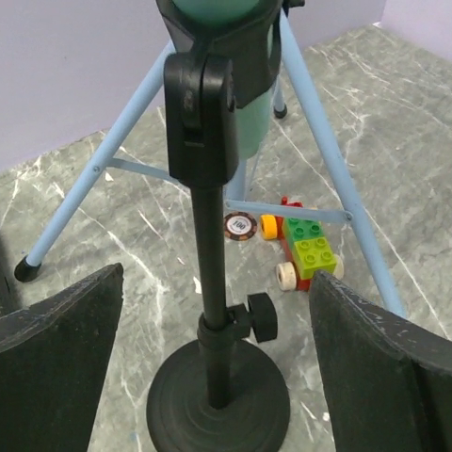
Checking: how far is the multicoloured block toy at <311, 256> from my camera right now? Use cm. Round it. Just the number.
37

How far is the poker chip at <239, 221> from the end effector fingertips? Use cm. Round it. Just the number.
31

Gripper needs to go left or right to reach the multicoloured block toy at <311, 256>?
right

